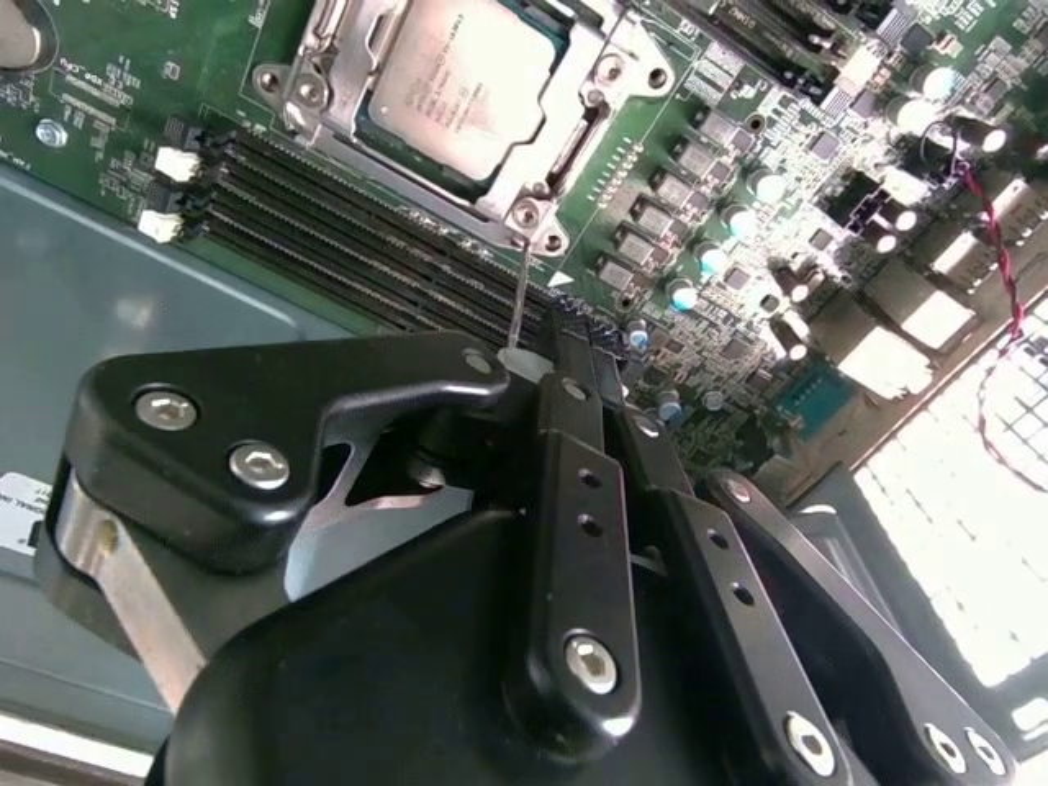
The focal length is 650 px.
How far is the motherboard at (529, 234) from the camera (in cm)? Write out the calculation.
Physical size ≈ 25.8 cm
Endpoints: (144, 234), (1029, 234)
Apparent size = 1029 - 144 = 885 px
Distance = focal length × physical size / apparent size = 650 × 25.8 / 885 = 18.9 cm
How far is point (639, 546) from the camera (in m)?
0.099
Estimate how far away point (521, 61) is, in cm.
17.2
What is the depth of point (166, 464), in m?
0.066
